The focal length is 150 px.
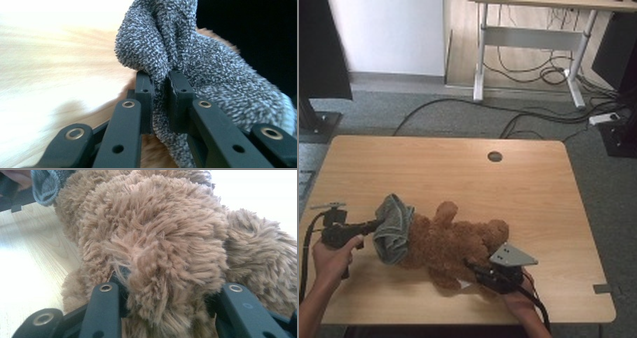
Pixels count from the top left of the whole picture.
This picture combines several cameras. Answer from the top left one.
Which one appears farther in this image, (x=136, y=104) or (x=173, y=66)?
(x=173, y=66)

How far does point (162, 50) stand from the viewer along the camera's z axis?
103 millimetres

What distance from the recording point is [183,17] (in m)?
0.107

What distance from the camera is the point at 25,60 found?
0.479 feet

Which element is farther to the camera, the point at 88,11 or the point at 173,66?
the point at 88,11

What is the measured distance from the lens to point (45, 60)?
15.8 cm

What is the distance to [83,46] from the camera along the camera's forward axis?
7.86 inches

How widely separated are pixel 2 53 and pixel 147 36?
13.6 centimetres

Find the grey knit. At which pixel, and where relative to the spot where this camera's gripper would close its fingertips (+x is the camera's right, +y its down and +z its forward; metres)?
(195, 63), offset (0.029, -0.024, 0.010)

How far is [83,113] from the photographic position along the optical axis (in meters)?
0.157

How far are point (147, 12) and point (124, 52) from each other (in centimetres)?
3.6

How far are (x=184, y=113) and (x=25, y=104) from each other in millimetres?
133

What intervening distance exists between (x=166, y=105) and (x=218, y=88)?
0.039 m

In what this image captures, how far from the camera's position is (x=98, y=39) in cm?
22.3

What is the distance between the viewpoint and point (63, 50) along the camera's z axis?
178mm

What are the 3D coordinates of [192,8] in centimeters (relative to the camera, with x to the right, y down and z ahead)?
(3.2, -5.4, 10.8)

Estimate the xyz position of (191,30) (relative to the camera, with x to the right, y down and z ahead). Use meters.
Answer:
(0.032, -0.040, 0.112)

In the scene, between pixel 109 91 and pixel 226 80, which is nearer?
pixel 226 80
